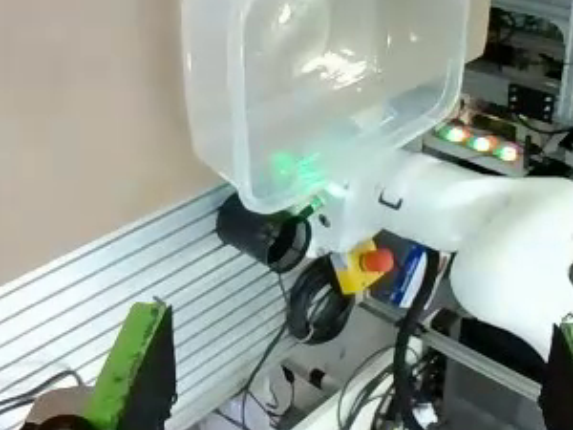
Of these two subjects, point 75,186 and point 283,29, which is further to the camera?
point 283,29

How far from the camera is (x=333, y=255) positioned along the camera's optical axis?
1070 millimetres

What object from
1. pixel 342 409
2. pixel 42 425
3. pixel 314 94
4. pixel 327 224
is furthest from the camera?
pixel 342 409

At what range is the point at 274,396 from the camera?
118.4 cm

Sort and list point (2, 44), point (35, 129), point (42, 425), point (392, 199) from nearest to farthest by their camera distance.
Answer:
point (42, 425), point (2, 44), point (35, 129), point (392, 199)

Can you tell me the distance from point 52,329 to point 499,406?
2.555 m

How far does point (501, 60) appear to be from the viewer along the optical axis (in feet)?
7.019

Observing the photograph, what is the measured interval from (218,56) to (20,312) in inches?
15.63

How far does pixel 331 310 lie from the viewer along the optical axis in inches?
44.86

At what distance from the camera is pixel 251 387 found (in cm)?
112.5

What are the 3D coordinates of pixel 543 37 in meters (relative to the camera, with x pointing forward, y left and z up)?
(1.991, -0.794, 0.543)

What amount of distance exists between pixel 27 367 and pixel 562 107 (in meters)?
1.592

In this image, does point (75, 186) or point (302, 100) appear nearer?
point (75, 186)

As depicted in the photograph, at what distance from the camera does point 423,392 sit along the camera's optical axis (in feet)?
4.286

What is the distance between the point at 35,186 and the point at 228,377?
1.987 ft

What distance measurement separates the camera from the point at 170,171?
64.0 cm

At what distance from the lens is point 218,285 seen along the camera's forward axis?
977 mm

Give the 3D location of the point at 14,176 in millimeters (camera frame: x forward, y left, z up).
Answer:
(522, 216, 28)

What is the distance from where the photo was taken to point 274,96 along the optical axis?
2.297 ft

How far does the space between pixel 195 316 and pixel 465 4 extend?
549 millimetres

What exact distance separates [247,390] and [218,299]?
22.3cm

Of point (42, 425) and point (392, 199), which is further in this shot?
point (392, 199)

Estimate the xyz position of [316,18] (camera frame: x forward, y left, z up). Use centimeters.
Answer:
(69.8, -3.0, 20.4)
